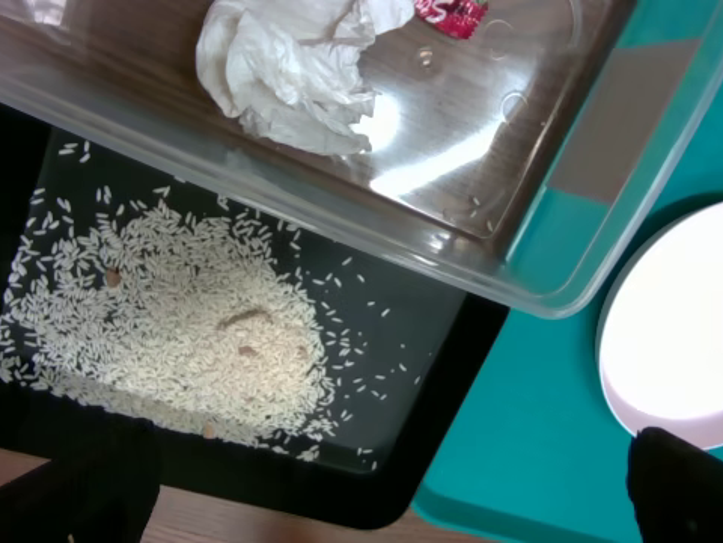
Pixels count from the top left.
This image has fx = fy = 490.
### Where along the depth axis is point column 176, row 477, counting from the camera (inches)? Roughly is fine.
about 12 inches

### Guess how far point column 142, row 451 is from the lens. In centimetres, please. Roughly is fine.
about 9 centimetres

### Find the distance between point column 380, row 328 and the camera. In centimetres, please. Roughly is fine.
about 31 centimetres

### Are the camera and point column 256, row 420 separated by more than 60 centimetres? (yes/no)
no

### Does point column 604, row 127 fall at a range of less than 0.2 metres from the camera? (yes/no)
no

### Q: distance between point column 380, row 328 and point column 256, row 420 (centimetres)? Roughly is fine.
about 10 centimetres

